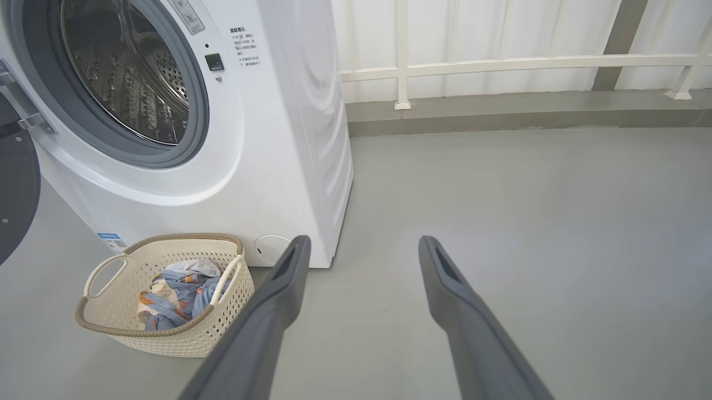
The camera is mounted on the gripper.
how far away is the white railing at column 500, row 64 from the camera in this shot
I'd estimate 1066 mm.
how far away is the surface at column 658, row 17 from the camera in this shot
I'd estimate 825 mm.
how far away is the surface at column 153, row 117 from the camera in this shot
I'd estimate 566 mm.
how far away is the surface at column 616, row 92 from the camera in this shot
I'd estimate 1119 mm.
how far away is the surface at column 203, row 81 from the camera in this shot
I'd estimate 400 mm.
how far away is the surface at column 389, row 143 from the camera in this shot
I'd estimate 1128 mm.
